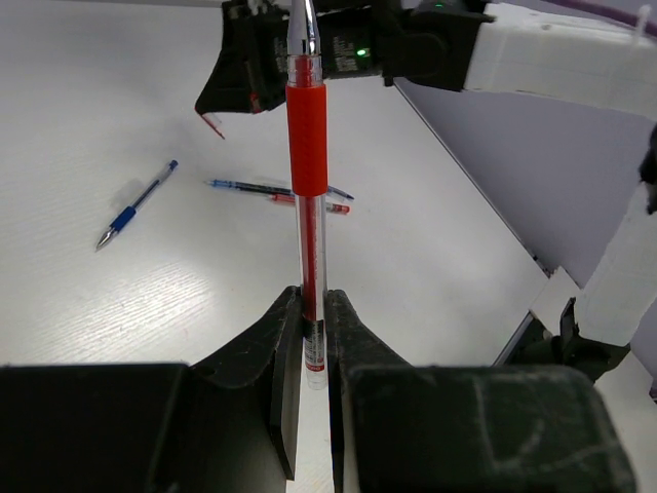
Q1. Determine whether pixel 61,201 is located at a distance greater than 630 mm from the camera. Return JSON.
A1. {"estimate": false}

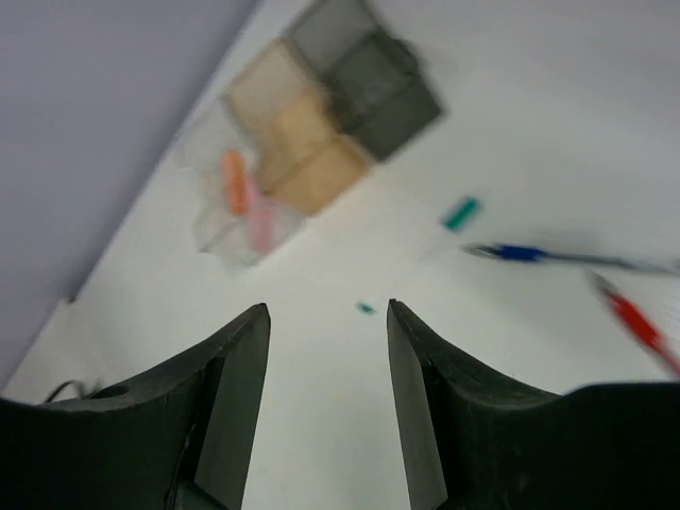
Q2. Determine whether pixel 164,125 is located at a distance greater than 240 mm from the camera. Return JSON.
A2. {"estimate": true}

